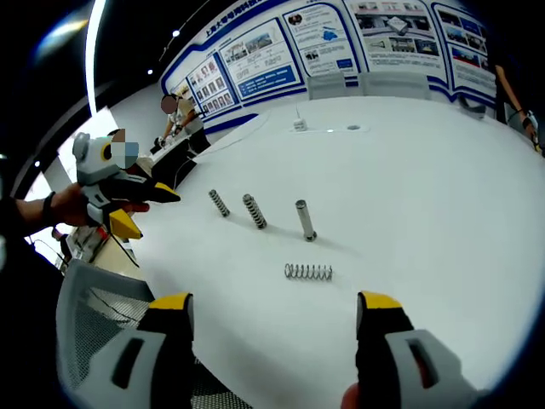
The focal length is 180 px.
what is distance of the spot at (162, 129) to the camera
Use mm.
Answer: 3546 mm
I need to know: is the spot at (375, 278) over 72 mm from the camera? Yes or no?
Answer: yes
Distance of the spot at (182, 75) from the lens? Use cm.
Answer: 254.8 cm
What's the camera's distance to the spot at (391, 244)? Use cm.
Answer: 17.2 cm
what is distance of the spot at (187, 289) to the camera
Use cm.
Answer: 22.0 cm
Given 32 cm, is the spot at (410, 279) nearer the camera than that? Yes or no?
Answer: yes
